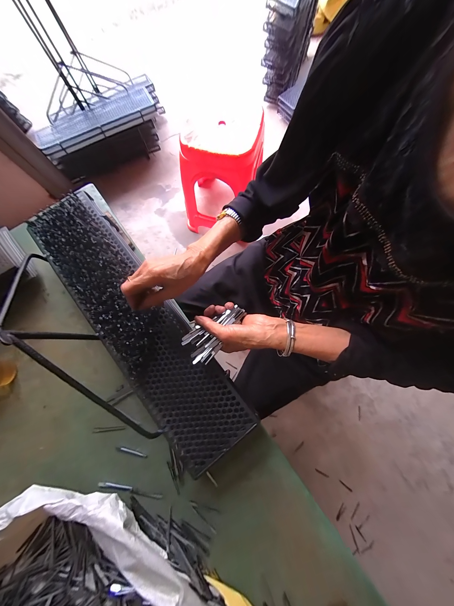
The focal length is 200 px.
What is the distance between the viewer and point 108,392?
0.409 m

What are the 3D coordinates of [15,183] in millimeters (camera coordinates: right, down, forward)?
(-1054, -593, 972)

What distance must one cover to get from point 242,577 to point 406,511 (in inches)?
39.80

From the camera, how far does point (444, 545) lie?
815 millimetres

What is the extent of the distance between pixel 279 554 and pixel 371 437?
86.7 cm

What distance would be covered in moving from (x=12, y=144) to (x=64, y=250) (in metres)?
0.952

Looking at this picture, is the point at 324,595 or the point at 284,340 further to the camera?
the point at 324,595

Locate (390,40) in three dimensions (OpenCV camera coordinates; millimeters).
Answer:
(115, -185, 137)

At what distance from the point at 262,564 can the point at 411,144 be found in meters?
0.628

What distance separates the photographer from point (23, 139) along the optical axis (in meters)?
0.837

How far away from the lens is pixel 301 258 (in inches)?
13.30

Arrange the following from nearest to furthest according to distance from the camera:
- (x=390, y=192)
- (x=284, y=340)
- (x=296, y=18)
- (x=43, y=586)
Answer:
(x=390, y=192)
(x=284, y=340)
(x=43, y=586)
(x=296, y=18)

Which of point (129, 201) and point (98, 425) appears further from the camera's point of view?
point (129, 201)

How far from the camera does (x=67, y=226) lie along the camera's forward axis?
394mm

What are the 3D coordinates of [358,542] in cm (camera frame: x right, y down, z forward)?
(55.5, 101.1, 82.5)

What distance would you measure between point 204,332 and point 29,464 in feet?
1.432

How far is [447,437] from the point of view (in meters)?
0.901

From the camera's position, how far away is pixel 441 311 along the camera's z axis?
0.187m

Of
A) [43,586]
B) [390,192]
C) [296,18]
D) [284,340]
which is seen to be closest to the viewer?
[390,192]

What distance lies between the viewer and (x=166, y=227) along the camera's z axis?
1195 mm

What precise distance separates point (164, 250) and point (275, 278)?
0.915 meters

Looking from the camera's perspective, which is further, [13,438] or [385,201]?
[13,438]

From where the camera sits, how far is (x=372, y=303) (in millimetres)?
266
